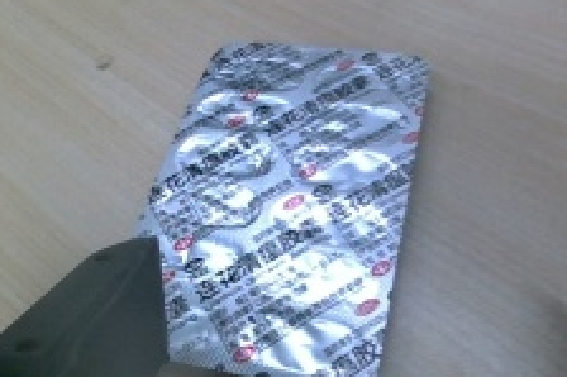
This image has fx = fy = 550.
Question: Set the gripper width for the silver blister pack: how wide is it?
Answer: approximately 5.8 centimeters

Question: How far away does the silver blister pack sit from the point where this was shot?
Answer: approximately 12.1 centimeters

